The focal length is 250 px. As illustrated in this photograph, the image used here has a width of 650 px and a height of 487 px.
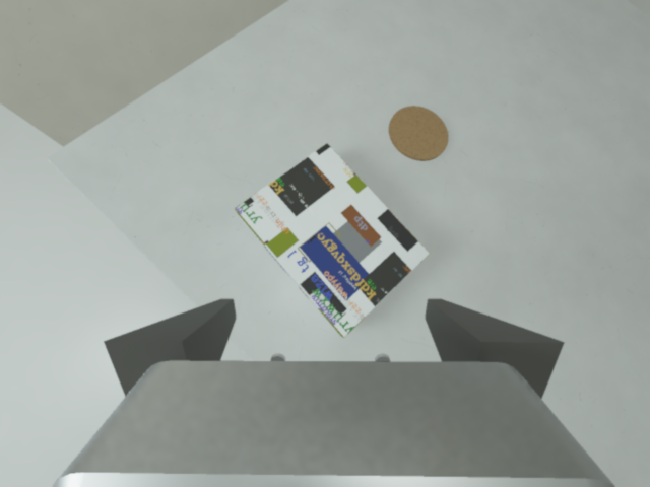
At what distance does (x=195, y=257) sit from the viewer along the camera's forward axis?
11.02 inches

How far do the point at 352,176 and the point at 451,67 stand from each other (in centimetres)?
27.7

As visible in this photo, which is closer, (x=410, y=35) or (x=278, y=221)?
(x=278, y=221)

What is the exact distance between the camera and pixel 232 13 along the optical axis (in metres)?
0.56

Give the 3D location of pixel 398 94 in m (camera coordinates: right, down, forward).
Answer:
(0.107, -0.216, 0.368)

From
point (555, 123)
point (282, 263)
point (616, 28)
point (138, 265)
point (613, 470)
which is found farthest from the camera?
point (138, 265)

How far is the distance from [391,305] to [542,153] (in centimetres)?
33.0

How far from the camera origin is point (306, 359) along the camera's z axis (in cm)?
26.9

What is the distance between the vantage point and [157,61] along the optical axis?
50.9 cm

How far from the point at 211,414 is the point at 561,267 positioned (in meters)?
0.43

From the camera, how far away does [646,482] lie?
0.28m

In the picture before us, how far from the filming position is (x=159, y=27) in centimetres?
47.2

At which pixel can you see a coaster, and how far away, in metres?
(418, 133), 0.351 metres

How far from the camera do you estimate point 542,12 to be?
0.45 metres

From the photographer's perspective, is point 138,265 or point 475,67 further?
point 138,265

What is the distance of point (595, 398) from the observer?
0.977 ft

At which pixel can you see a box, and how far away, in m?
(332,237), 0.268 m

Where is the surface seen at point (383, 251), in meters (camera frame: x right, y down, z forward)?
(0.063, 0.008, 0.272)

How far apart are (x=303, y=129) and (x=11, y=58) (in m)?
0.43
